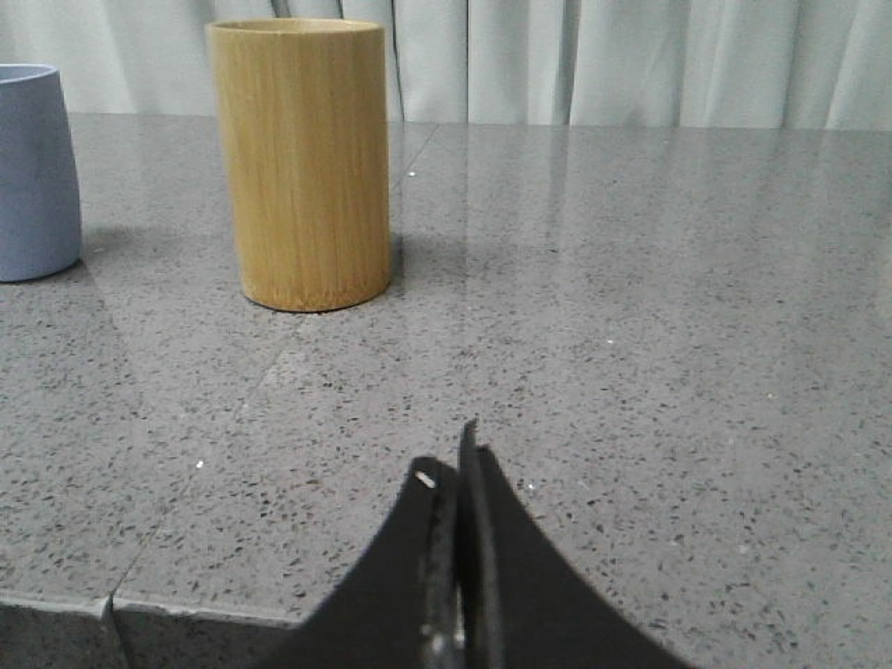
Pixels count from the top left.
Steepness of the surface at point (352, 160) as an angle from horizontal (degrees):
90
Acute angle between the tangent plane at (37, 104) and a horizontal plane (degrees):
85
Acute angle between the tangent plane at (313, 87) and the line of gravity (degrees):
1
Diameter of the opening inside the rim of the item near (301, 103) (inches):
3.0
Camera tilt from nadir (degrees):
61
